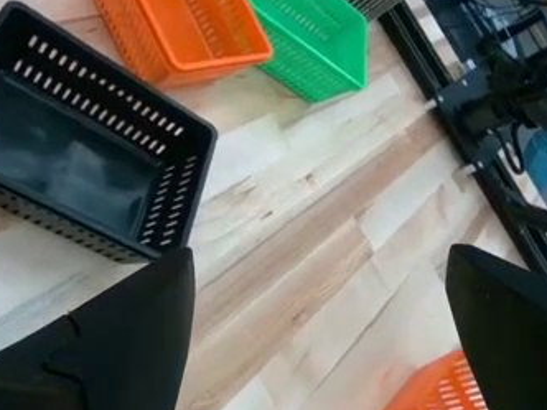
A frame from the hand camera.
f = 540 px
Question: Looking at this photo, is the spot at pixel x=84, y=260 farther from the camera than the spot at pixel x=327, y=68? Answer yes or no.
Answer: No.

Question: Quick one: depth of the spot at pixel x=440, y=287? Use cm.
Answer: 62 cm.

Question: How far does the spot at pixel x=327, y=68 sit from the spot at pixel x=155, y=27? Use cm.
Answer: 20 cm.

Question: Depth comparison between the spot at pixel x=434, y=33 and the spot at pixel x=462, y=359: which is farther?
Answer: The spot at pixel x=434, y=33.

